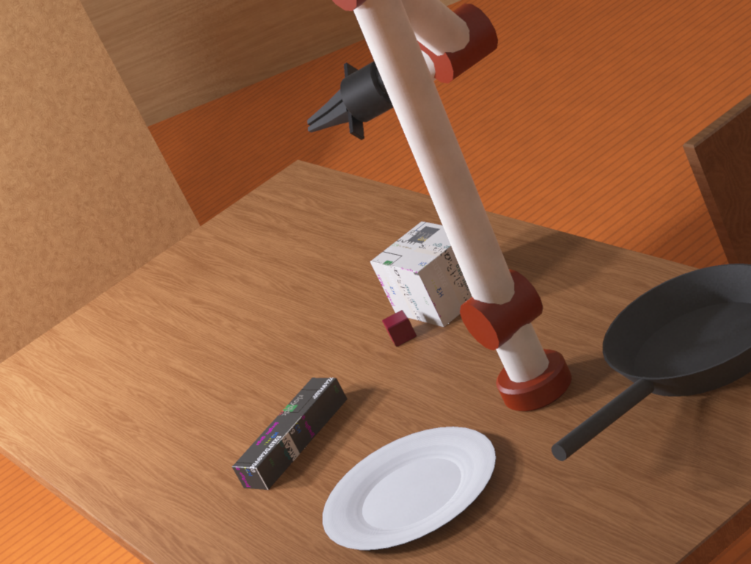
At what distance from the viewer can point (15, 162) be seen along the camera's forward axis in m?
4.221

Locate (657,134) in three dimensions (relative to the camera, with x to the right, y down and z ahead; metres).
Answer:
(0.669, -0.350, 4.396)

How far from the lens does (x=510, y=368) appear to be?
7.706 ft

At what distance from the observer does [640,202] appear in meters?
4.136

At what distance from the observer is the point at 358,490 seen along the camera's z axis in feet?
7.710

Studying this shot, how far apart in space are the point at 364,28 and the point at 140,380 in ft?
3.215

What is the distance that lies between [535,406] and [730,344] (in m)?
0.256

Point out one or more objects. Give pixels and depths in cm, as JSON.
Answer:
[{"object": "plate", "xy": [408, 487], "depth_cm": 231.5}, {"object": "box", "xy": [423, 275], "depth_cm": 260.7}]

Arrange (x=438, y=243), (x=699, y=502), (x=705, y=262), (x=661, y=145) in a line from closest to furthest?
(x=699, y=502), (x=438, y=243), (x=705, y=262), (x=661, y=145)

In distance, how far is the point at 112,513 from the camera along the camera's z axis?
2.587 metres

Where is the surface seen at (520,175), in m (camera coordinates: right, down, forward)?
(0.353, -0.260, 4.523)

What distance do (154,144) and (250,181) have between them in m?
0.870

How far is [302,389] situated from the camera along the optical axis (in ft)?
8.455

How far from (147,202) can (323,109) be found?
6.595 feet

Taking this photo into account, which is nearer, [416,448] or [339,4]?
[339,4]

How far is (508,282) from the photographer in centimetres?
229.7

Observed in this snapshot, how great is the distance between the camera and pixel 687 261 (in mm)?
3826

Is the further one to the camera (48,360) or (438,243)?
(48,360)
